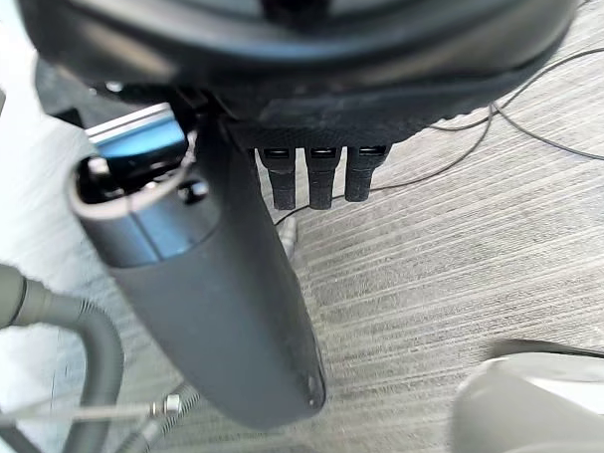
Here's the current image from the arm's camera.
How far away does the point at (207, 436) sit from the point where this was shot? About 68.9 cm.
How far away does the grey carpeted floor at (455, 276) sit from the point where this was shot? About 57.9 cm.
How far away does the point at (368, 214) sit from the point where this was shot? About 68.9 cm.
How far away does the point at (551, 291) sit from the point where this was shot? About 51.1 cm.
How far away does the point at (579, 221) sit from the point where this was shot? About 52.2 cm.
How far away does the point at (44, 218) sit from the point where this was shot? About 120.5 cm.
